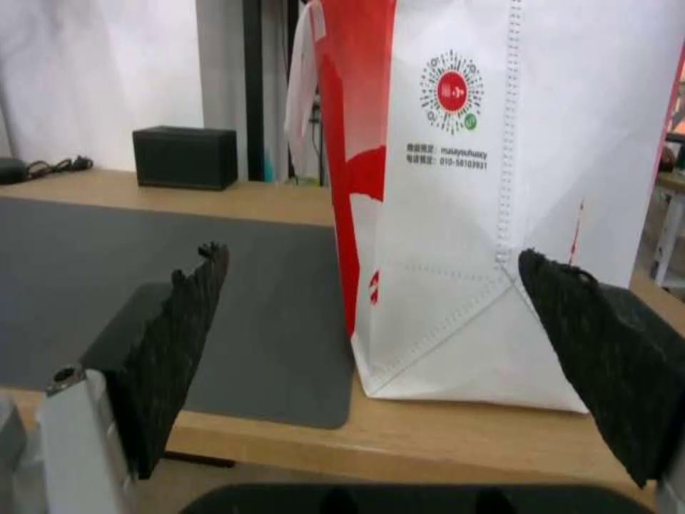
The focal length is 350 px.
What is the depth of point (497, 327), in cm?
27.5
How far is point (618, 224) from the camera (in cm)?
25.4
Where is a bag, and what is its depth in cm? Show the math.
Position in the image: (457, 213)
Opposite edges: (342, 207), (647, 207)
Span in pixels = 647 − 342 = 305 px
Real span ≈ 22.9 cm
Distance = focal length × real span / span in pixels = 350 × 22.9 / 305 = 26.3 cm
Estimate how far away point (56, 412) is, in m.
0.06
